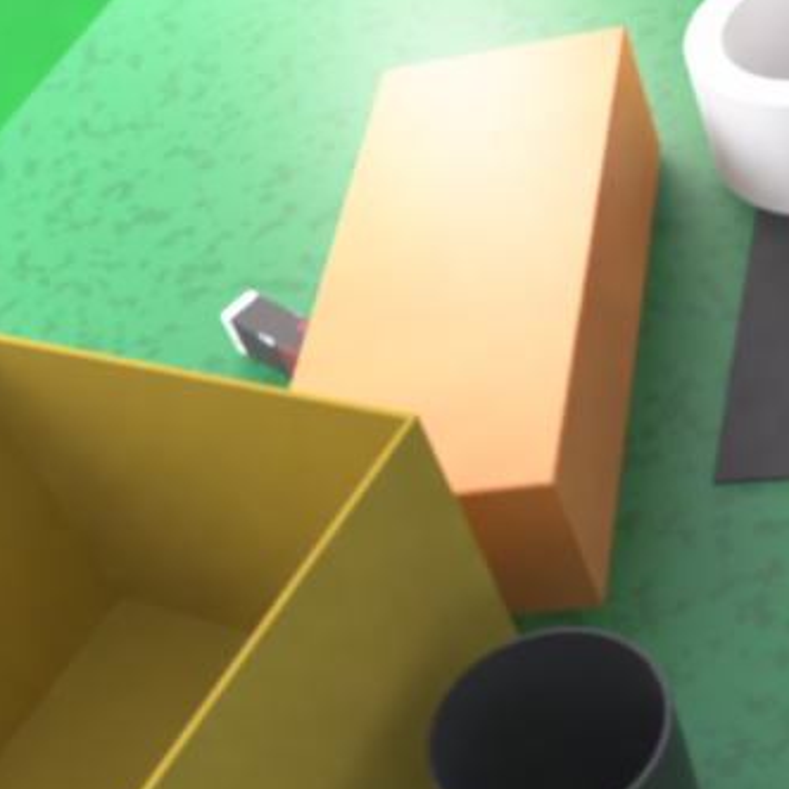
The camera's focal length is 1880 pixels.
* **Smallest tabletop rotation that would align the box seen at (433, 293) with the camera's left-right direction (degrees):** 80
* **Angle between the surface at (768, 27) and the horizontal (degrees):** 90
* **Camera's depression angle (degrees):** 39
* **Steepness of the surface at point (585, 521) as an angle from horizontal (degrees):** 90
